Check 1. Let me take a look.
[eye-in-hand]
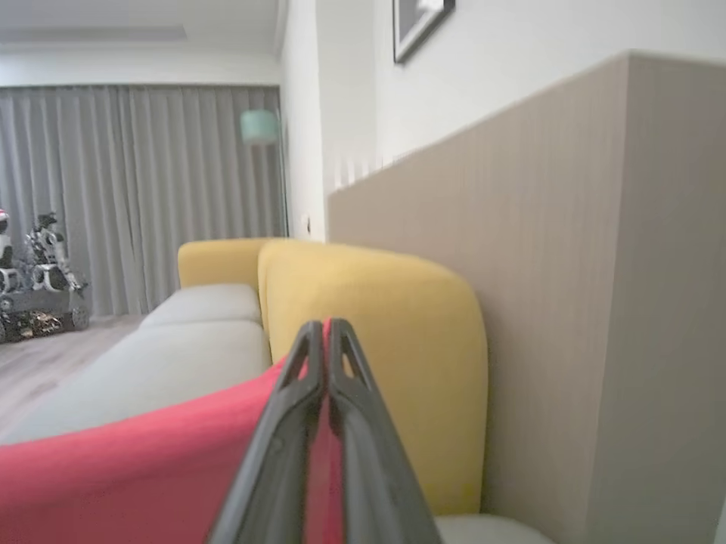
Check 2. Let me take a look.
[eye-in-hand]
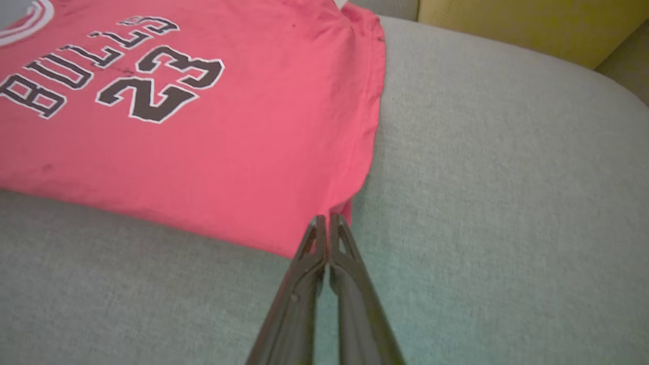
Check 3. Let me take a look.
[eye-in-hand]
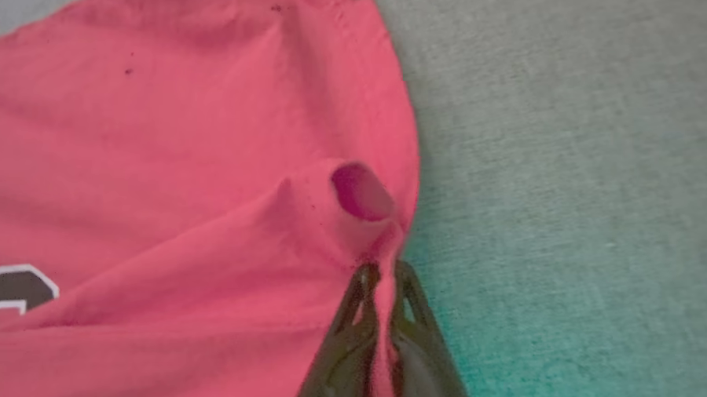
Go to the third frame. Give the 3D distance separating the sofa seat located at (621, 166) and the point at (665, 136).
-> 1.6 cm
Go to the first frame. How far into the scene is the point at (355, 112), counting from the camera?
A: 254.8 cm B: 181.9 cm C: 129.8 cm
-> B
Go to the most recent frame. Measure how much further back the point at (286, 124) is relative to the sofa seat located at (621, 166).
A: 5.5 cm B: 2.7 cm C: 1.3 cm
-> B
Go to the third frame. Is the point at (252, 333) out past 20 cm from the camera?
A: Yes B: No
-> B
